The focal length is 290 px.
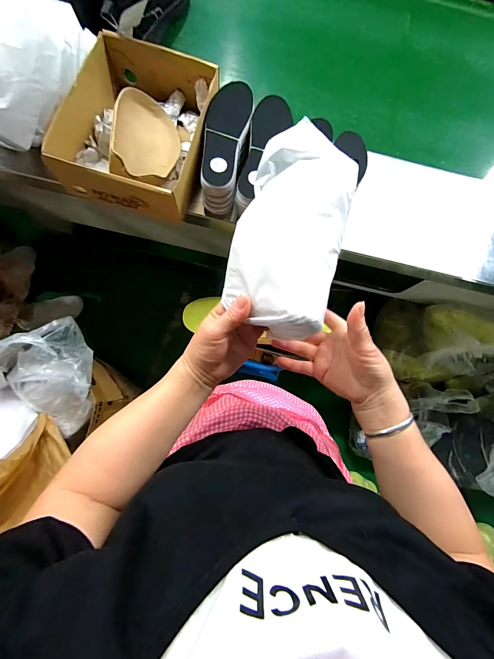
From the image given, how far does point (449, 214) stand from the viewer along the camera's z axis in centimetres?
75.3

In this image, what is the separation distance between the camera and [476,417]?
1030 millimetres

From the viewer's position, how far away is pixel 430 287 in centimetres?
113.2

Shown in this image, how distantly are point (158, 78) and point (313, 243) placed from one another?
0.524 metres

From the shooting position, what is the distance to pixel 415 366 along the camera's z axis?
110.5 centimetres

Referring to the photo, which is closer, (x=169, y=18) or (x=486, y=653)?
(x=486, y=653)

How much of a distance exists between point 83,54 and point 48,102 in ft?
0.431

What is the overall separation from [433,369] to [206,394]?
3.455 ft

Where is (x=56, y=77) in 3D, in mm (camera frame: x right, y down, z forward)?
(-288, -381, 441)

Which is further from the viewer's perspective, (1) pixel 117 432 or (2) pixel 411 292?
(2) pixel 411 292

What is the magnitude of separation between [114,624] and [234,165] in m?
0.539

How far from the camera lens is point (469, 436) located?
1.046 meters

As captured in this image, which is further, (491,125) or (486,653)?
(491,125)

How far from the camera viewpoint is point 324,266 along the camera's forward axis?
0.286m

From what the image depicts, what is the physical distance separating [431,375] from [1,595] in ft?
4.252

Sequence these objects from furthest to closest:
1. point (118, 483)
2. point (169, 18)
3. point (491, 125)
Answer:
point (491, 125)
point (169, 18)
point (118, 483)

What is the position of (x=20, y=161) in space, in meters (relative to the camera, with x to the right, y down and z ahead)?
(-0.430, -0.320, 0.554)

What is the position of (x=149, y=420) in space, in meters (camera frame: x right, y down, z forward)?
(-0.102, 0.095, 0.302)

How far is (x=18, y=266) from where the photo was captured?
34.99 inches

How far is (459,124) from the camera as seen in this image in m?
0.698

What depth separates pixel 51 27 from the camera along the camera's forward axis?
0.424 metres

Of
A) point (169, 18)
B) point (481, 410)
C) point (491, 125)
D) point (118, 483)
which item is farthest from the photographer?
point (481, 410)
